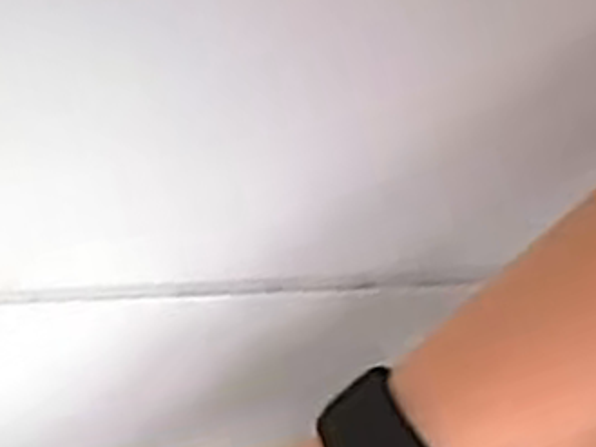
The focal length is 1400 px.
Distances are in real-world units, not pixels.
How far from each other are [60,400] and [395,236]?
0.12 metres

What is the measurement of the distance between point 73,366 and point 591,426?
185mm

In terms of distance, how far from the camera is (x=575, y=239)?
1.159ft

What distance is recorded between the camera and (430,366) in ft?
1.18

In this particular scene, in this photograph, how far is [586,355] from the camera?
339 millimetres

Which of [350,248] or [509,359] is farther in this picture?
[350,248]

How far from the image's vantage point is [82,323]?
45.2 cm

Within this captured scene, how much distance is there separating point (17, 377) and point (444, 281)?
14.0cm

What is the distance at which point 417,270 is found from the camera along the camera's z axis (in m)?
0.44

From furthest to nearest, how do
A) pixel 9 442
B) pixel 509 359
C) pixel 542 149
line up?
pixel 9 442
pixel 542 149
pixel 509 359

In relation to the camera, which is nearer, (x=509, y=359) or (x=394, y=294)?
(x=509, y=359)

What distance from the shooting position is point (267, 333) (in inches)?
17.78

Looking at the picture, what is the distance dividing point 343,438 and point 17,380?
0.469ft

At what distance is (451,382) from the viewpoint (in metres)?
0.35

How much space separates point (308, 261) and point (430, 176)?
1.84 inches

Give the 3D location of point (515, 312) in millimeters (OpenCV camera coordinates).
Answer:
(55, 22, 352)

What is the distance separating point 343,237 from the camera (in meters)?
0.43

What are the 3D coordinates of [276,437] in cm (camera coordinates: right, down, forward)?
(-0.7, 7.1, 47.2)

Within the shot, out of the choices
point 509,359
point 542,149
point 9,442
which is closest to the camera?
point 509,359

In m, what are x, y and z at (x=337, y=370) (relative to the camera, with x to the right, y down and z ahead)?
(0.013, 0.048, 0.457)

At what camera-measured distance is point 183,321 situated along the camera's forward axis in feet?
1.48

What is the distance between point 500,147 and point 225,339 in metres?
0.11
